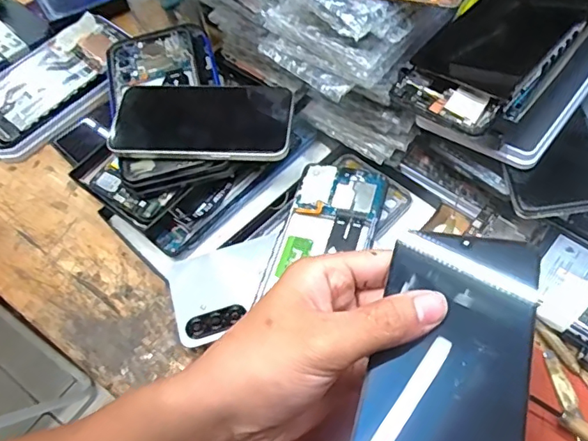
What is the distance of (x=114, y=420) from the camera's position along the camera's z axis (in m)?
0.263

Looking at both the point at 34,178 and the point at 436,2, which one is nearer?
the point at 436,2

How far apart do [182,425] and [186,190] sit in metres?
0.212

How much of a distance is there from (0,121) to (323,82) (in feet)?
0.991

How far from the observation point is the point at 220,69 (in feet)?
1.561

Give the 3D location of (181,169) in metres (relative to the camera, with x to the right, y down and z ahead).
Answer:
(-0.087, -0.039, 0.415)

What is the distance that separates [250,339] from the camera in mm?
237

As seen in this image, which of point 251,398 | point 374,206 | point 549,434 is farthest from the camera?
point 374,206

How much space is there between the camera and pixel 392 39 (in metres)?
0.350

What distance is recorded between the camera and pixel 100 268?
16.56 inches

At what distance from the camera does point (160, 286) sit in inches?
16.15

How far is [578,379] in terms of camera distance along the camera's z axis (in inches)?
13.13

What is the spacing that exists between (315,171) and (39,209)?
0.237 metres

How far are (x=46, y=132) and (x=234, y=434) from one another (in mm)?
361

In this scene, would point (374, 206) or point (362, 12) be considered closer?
point (362, 12)

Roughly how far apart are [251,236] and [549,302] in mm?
230

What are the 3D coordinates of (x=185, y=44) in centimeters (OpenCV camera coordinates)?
(-9.5, -15.4, 47.9)

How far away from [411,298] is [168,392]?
126mm

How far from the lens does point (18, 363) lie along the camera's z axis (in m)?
1.073

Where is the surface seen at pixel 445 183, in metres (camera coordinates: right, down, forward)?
(0.125, -0.030, 0.417)

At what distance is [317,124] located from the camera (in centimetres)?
44.6

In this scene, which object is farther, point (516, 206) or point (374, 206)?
point (374, 206)

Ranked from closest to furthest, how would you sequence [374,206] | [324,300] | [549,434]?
1. [324,300]
2. [549,434]
3. [374,206]
